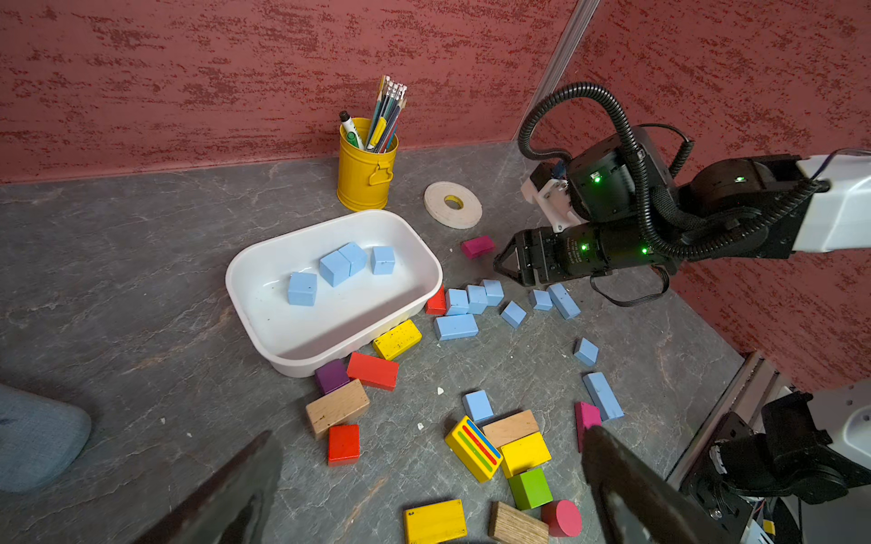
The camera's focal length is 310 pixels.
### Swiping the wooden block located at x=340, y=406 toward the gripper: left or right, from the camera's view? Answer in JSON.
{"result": "right"}

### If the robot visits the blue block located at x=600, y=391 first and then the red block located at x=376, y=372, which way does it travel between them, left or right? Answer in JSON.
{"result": "left"}

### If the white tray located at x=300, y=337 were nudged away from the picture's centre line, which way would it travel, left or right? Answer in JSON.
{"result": "left"}

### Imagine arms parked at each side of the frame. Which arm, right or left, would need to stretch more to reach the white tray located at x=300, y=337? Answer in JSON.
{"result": "right"}

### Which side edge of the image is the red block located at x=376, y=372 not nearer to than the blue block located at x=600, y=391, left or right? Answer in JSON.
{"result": "right"}

